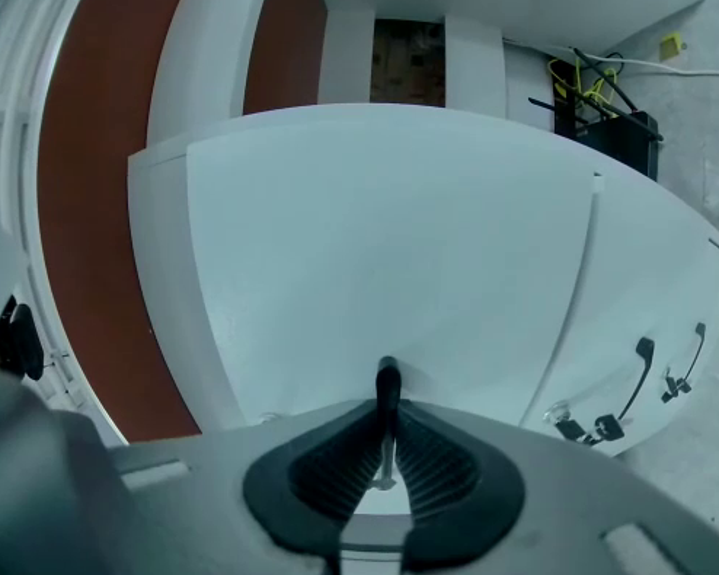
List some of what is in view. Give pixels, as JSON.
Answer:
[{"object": "white drawer", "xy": [358, 240]}]

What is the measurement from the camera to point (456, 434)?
6.5 centimetres

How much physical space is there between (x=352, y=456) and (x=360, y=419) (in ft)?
0.053

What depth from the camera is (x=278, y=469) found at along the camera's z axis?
53 millimetres

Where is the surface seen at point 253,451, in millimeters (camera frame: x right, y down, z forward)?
(-37, 55, 61)

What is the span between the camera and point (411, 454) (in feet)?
0.275

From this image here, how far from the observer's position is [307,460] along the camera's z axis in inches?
2.34

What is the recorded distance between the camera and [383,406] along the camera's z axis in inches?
3.82

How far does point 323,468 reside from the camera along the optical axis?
64mm

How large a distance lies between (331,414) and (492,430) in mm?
65

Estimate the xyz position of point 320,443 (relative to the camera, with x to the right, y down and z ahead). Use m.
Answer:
(-0.014, 0.053, 0.066)

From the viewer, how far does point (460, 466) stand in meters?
0.056

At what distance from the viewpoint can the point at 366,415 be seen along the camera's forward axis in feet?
0.292

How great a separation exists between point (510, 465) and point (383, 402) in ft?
0.203
